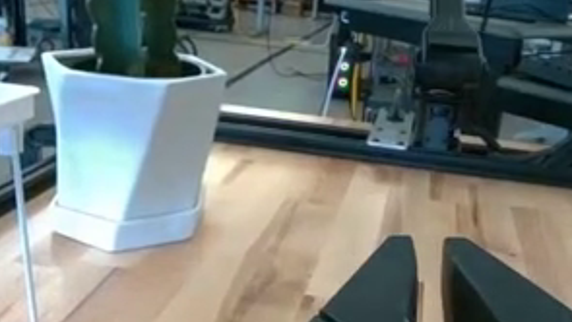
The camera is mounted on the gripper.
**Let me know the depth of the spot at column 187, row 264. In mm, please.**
425 mm

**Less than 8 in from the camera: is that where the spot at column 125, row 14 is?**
nope

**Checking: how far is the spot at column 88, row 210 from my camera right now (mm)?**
465 mm

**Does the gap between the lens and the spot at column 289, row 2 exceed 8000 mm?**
nope

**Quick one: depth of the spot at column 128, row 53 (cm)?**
47.7 cm

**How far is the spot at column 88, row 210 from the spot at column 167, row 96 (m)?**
0.099 m

